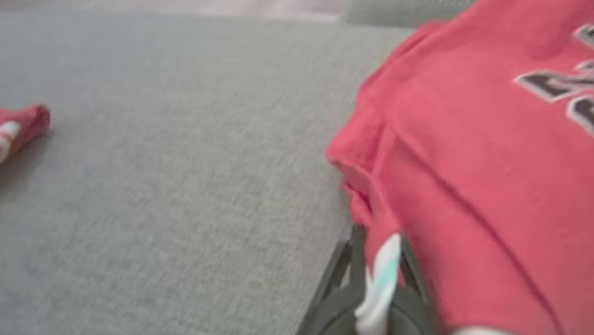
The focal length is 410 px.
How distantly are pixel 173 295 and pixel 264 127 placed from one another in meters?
0.083

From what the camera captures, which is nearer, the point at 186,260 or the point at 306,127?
the point at 186,260

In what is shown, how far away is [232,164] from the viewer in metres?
0.171

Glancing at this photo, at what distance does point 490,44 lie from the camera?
131 mm

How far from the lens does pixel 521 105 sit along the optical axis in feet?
0.343

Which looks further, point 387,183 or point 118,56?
point 118,56

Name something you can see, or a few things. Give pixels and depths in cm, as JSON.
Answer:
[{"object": "jersey", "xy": [581, 147], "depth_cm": 9.1}]

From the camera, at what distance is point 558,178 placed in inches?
3.44

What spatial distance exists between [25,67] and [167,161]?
18.0 centimetres

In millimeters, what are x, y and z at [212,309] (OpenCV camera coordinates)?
(-25, 42, 124)

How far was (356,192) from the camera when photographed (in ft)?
0.418

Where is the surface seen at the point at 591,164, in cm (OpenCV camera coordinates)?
(7.1, -0.1, 8.8)

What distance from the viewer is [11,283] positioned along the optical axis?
151 mm

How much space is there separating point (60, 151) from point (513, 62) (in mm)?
194

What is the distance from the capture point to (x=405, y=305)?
70mm

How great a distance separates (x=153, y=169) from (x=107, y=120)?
0.056m

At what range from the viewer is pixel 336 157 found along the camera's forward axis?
0.142 metres

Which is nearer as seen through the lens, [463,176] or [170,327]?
[463,176]
